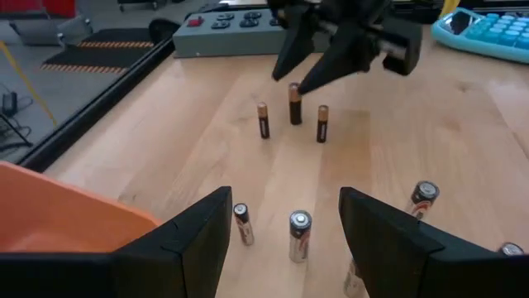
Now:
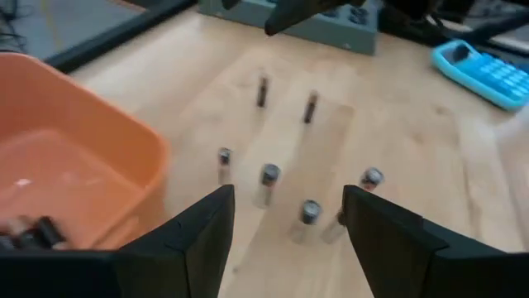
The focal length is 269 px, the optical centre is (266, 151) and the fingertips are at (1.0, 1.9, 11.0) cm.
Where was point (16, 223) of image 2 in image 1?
out of view
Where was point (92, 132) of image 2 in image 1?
[83, 225]
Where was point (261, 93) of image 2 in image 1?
[263, 124]
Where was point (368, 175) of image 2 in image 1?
[419, 192]
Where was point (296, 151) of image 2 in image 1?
[320, 179]
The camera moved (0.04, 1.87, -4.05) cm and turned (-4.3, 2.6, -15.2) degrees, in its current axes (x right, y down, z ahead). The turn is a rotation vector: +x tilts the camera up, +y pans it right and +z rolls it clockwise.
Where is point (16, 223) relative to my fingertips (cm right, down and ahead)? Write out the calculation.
Match in image 1: out of view, so can't triangulate
Depth ≈ 20.6 cm
Right of the camera ≈ -19.4 cm
Down from the camera ≈ 5.6 cm
Offset = (right, down, depth) − fingertips = (-19.4, 5.6, 20.6) − (1.0, 1.9, 11.0) = (-20.4, 3.7, 9.6) cm
Would the fingertips close on that exact spot? no
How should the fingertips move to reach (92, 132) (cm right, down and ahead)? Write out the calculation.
Match in image 1: (83, 225)
Lens distortion: small
Without the rotation = (83, 225) rotated by (4.3, -2.6, 15.2) degrees = (56, 153)
Parallax in x = 56 − 92 = -36 px
Pixels from centre = 56 − 266 = -210 px
Depth = (focal length × move right − pixels from centre × move ahead) ÷ parallax = (269 × 0.04 − (-210) × (-4.05)) ÷ (-36) = (10.76 − 850.5) ÷ (-36) = -839.74 ÷ (-36) = 23.3 cm
Right of the camera = (x − centre x) × depth ÷ focal length = (92 − 266) × 23.3 ÷ 269 = -15.1 cm
Down from the camera = (y − centre y) × depth ÷ focal length = (132 − 151) × 23.3 ÷ 269 = -1.6 cm
Offset = (right, down, depth) − fingertips = (-15.1, -1.6, 23.3) − (1.0, 1.9, 11.0) = (-16.1, -3.5, 12.3) cm
Would the fingertips close on that exact spot? no
